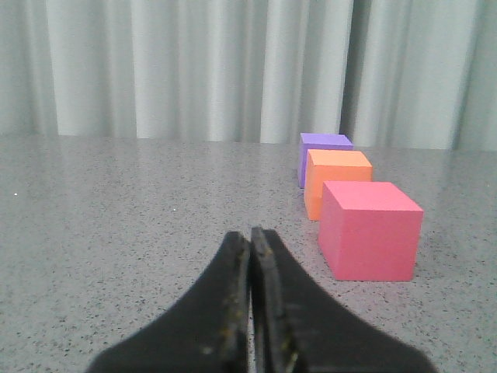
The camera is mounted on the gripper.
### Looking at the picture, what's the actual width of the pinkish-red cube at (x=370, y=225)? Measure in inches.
3.2 inches

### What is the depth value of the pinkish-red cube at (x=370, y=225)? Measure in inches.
11.1 inches

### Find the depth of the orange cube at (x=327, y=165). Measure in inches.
14.9 inches

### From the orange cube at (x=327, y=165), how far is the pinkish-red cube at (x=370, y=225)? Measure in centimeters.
10.7 centimeters

